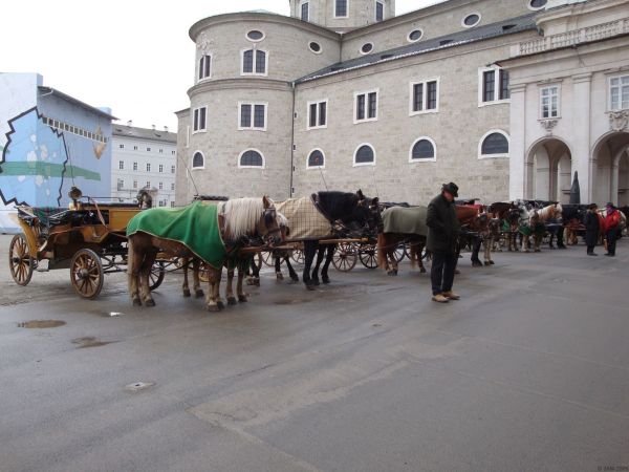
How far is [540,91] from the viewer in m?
27.5

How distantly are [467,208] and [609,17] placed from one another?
22.6 metres

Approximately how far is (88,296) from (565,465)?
7436 millimetres

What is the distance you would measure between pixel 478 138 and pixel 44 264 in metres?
26.4

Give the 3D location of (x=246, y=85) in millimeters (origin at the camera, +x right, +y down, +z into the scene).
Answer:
(-5682, -12642, 42375)

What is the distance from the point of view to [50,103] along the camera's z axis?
31.1m

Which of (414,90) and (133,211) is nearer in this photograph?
(133,211)

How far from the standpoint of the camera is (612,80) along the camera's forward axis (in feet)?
82.5

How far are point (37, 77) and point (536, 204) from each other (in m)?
28.3

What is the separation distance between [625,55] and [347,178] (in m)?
20.3

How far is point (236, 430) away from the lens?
11.2 feet

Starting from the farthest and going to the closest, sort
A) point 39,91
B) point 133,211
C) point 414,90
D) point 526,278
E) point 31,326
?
point 414,90
point 39,91
point 526,278
point 133,211
point 31,326

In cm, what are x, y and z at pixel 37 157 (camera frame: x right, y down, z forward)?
(-1661, -468, 3020)

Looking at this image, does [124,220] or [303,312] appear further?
[124,220]

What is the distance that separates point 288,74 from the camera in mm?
43469

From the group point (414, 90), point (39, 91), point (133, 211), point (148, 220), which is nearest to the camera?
point (148, 220)

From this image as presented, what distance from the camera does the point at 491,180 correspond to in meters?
31.6

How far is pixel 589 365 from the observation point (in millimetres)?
4922

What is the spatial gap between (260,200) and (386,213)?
5.21m

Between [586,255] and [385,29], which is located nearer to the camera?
[586,255]

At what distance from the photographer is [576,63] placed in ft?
85.5

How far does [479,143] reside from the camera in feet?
106

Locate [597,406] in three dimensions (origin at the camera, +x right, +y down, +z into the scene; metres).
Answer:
(2.19, 1.32, 3.91)
